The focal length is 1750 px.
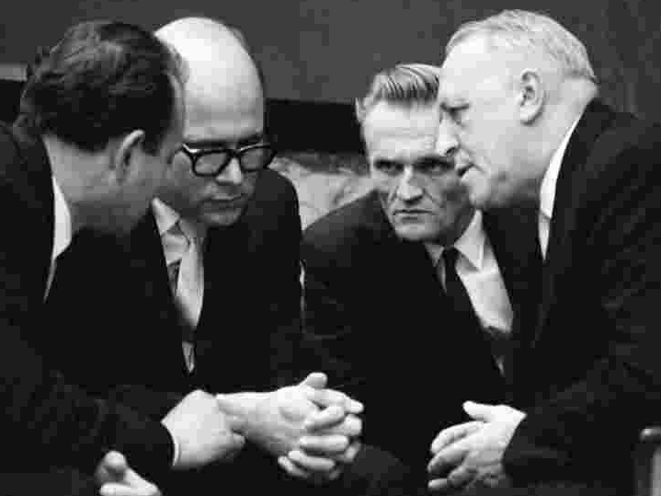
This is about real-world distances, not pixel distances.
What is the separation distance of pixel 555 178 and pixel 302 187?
197 cm

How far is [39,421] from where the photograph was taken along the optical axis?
11.3 ft

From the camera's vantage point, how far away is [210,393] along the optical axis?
14.1 feet

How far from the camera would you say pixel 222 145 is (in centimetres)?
424

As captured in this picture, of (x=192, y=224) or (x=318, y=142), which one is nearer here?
(x=192, y=224)

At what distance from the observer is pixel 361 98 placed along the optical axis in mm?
5746

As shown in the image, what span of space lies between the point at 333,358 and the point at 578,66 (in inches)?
39.4

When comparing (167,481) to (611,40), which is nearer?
(167,481)

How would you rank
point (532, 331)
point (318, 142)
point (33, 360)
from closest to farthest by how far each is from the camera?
point (33, 360)
point (532, 331)
point (318, 142)

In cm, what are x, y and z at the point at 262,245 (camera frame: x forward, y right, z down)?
(440, -17, -1)

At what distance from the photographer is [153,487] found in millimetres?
3570

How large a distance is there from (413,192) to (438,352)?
412mm

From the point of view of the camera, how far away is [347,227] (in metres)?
4.53

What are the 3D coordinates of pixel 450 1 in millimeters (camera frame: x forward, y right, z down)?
(5913, 404, -834)

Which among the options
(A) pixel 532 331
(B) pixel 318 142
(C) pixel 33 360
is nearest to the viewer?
(C) pixel 33 360

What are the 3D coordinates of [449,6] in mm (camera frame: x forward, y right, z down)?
(5910, 401, -815)

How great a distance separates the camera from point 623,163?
3663 millimetres

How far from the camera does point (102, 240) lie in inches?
158

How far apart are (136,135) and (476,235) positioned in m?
1.17

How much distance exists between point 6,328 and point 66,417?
22 cm

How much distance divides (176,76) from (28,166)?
406mm

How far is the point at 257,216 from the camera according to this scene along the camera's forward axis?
4.44 m

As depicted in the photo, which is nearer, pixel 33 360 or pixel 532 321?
pixel 33 360
